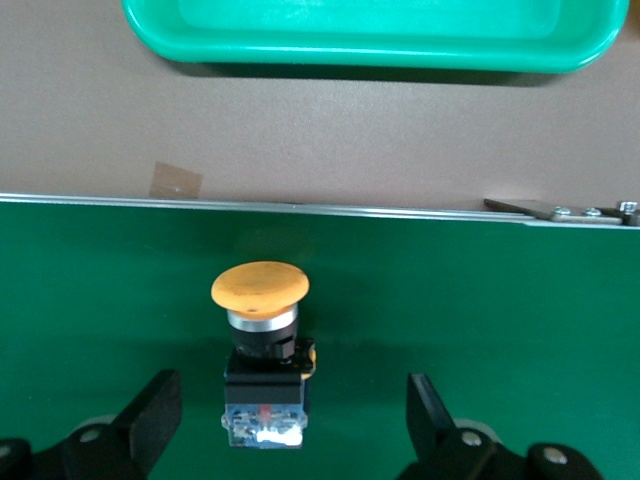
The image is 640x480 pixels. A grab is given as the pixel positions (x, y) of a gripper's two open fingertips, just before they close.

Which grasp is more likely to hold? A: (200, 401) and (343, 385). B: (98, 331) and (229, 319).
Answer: A

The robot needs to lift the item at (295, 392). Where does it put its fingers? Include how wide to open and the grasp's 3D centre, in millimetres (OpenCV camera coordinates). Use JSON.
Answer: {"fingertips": [[208, 354], [338, 343]], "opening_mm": 60, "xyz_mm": [-22, 49, 175]}

